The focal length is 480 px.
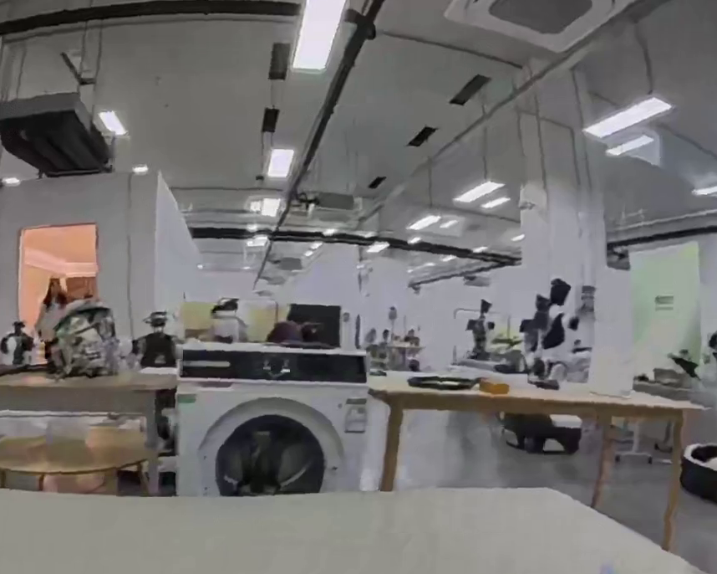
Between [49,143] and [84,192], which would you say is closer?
[49,143]

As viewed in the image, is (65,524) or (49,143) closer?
(65,524)

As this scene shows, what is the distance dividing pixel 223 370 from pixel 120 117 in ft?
26.907

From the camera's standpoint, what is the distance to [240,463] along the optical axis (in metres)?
1.408

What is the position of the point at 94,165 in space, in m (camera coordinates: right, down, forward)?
(-3.328, -1.820, 5.656)

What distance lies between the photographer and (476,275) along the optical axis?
8.459m

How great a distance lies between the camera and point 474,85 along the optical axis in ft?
25.630

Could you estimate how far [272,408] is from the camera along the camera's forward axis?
4.461ft

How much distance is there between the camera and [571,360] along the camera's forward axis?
416.7 cm

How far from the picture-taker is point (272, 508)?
31.93 inches

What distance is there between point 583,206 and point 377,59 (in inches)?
143.10

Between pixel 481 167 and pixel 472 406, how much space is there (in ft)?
24.551

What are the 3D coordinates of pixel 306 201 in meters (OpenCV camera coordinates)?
(-0.875, -1.548, 8.580)

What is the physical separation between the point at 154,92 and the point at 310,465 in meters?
7.828

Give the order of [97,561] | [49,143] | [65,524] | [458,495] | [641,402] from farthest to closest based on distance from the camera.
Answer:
[49,143], [641,402], [458,495], [65,524], [97,561]

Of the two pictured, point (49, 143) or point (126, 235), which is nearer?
point (49, 143)

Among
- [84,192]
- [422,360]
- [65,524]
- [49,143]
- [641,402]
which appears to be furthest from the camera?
[422,360]

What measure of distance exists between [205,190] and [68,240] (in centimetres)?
312.8

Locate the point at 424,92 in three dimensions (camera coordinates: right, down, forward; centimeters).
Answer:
(129.9, -343.9, 820.8)

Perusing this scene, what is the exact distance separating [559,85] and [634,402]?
6.477 meters

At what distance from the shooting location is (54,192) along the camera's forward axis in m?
5.651

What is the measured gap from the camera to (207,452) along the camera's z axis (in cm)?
130.6

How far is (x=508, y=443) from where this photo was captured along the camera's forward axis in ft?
14.600
